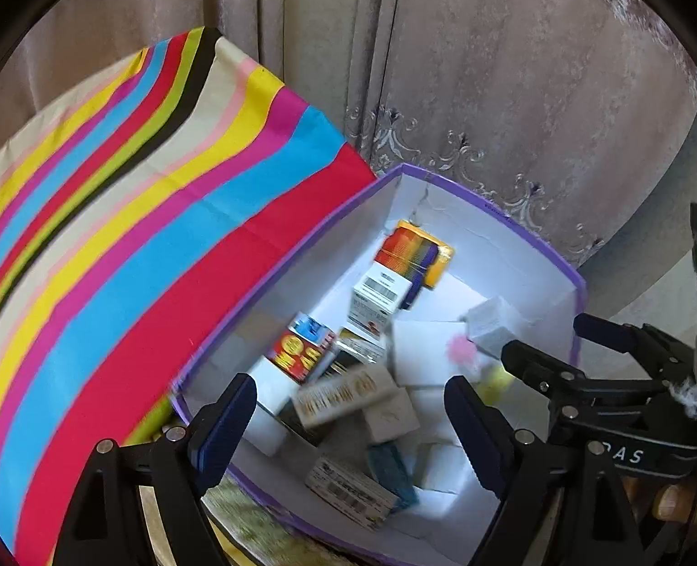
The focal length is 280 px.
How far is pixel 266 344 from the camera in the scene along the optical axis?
0.236m

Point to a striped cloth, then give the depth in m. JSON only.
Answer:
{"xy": [126, 241], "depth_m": 0.207}

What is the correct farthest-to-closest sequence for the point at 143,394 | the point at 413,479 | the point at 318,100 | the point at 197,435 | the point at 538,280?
the point at 318,100 → the point at 538,280 → the point at 413,479 → the point at 143,394 → the point at 197,435

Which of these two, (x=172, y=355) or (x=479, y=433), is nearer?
(x=479, y=433)

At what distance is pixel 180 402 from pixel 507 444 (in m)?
0.174

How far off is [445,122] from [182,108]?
0.762 metres

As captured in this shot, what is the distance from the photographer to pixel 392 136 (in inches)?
35.21

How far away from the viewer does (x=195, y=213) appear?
0.228m

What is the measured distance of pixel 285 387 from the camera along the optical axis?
0.228m

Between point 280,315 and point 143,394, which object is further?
point 280,315

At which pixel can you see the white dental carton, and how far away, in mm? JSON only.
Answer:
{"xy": [342, 395], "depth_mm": 205}

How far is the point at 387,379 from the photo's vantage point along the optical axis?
0.698 ft

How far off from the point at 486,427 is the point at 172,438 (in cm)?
9.8

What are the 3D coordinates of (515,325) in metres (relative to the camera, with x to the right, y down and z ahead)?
(0.171, 0.041, 0.247)

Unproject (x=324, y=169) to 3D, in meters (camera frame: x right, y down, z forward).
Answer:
(-0.024, -0.116, 0.269)

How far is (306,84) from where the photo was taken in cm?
61.6

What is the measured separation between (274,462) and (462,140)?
949 millimetres

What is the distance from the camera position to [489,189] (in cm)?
83.6

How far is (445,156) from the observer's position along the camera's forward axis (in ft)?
2.795
